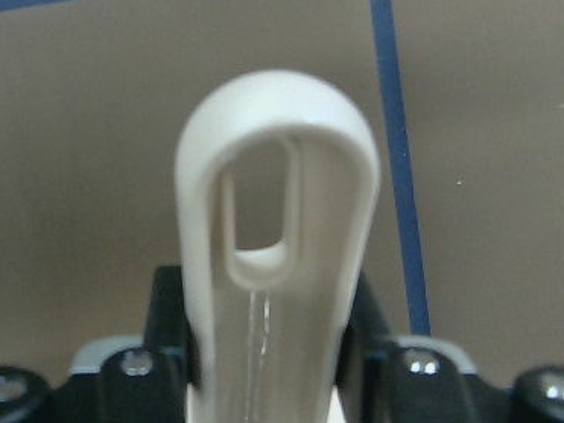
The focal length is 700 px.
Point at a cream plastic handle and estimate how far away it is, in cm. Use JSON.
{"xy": [268, 308], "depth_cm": 15.3}
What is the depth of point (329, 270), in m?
0.14
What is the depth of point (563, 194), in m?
0.33
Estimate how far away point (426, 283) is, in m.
0.34
